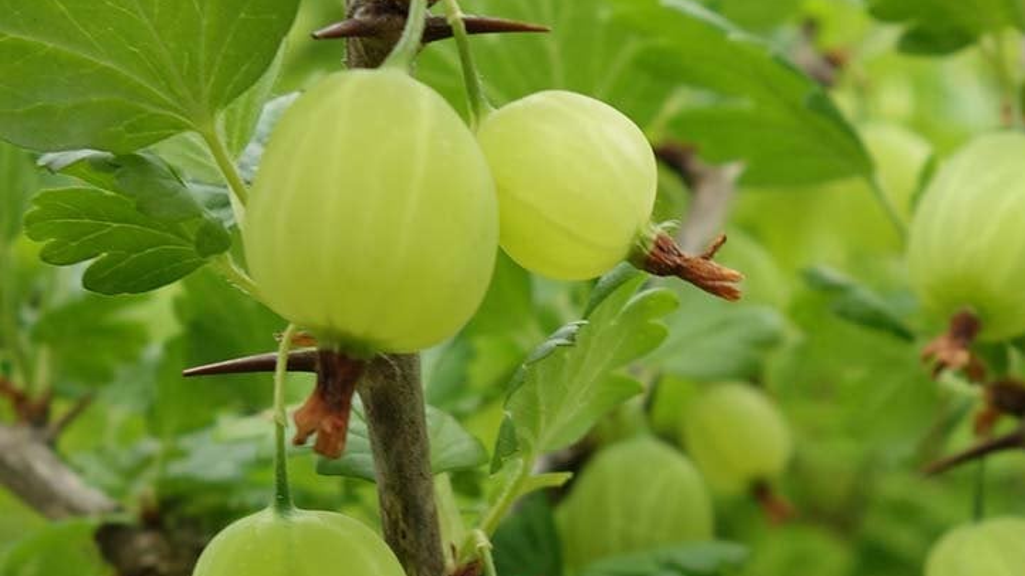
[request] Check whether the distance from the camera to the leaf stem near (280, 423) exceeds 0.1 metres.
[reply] yes
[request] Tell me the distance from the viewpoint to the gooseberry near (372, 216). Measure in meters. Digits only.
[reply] 0.15
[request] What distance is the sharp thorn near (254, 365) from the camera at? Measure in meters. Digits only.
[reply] 0.18
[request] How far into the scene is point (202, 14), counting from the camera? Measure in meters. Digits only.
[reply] 0.17
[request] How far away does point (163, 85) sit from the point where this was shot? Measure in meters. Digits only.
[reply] 0.17
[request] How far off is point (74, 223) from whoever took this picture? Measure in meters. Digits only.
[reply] 0.17
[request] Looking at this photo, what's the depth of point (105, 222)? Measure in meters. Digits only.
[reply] 0.17
